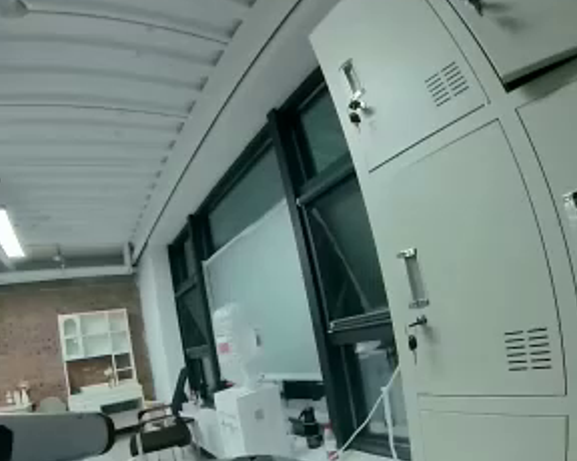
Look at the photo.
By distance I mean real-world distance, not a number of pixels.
Distance between the spot at pixel column 223, row 175 and the spot at pixel column 101, row 279 please
Don't use digits. Two hundred sixty-four centimetres
Distance between the spot at pixel column 63, row 381 and the spot at pixel column 493, row 87 please
Don't use digits. Four hundred sixty-three centimetres
Distance between the spot at pixel column 373, row 95 and the spot at pixel column 99, row 149 please
Don't use digits. Two hundred ninety-nine centimetres
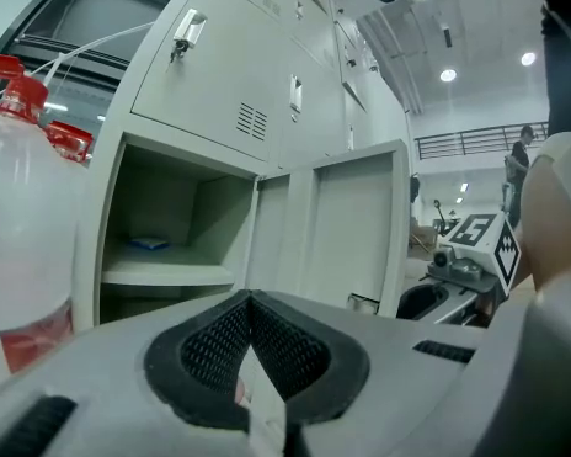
Distance between the spot at pixel column 87, row 290 and the spot at pixel column 142, row 186 please
Don't use digits. Forty-five centimetres
Distance between the spot at pixel column 137, row 288 and the spot at pixel column 393, row 72 please
Don't use digits. Six hundred forty centimetres
Distance between the spot at pixel column 133, row 111 and the spot at pixel column 244, row 325 please
Don't use digits. Twenty-nine centimetres
